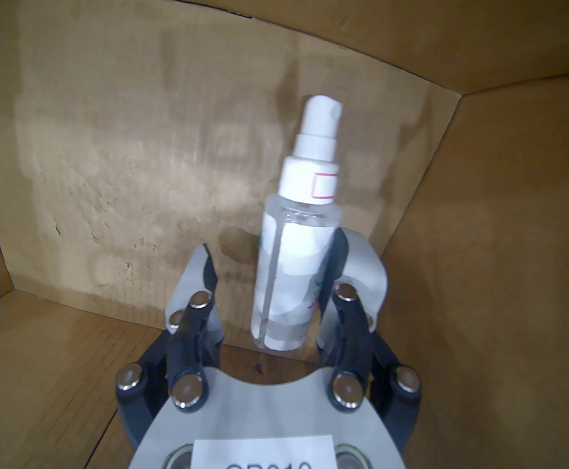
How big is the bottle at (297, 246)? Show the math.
Real span ≈ 13.1 cm
Edges: (282, 350), (319, 95)
Apparent span = √((319 - 282)² + (350 - 95)²) = 258 px
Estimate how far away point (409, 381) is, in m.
0.063
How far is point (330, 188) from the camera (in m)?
0.093
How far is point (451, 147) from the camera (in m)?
0.105
